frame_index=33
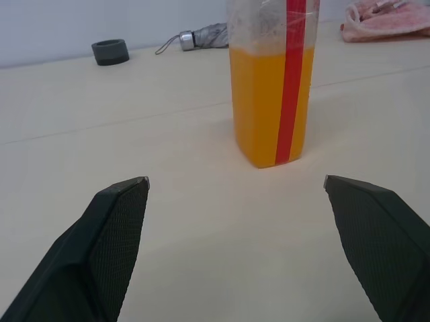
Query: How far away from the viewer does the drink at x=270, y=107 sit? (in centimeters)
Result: 17.3 centimetres.
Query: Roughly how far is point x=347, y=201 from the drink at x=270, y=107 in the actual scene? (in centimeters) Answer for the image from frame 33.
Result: 9.8 centimetres.
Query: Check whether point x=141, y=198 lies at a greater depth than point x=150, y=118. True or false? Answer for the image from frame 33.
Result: False.
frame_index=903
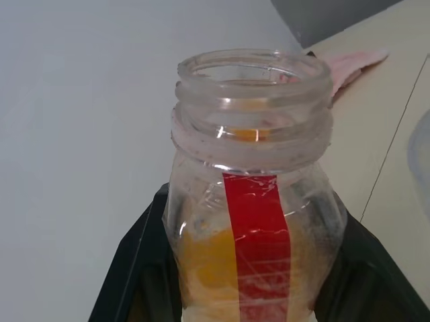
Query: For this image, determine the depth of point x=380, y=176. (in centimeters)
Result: 29.1 centimetres.
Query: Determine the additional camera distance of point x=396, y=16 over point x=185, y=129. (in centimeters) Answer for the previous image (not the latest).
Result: 19.4 centimetres.
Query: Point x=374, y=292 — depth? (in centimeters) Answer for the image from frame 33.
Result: 7.2 centimetres.
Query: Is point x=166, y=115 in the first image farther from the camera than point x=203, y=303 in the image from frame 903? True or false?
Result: True.
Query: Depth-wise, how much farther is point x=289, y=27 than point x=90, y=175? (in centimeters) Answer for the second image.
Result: 32.3 centimetres.
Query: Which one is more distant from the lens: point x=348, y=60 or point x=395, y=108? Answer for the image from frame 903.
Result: Point x=348, y=60.
